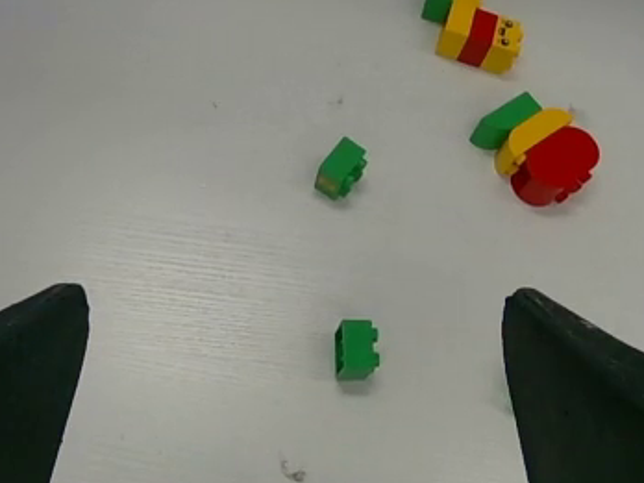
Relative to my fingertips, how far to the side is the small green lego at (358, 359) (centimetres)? Right: 3.0 cm
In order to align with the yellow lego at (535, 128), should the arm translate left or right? Right
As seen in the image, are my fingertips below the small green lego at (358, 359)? No
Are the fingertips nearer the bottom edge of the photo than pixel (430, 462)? No
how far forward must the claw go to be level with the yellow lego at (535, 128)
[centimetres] 30.5 cm
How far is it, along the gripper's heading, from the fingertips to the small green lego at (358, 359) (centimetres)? 13.2 cm
